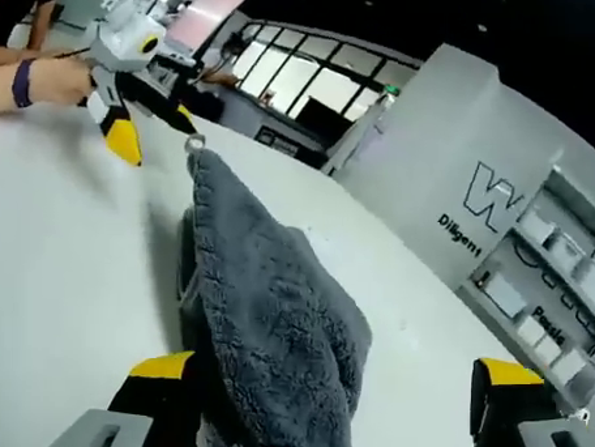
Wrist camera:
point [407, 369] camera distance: 0.28 metres
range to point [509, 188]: 1.92 metres
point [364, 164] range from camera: 2.69 metres
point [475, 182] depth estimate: 2.12 metres
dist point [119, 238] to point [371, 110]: 2.62 metres
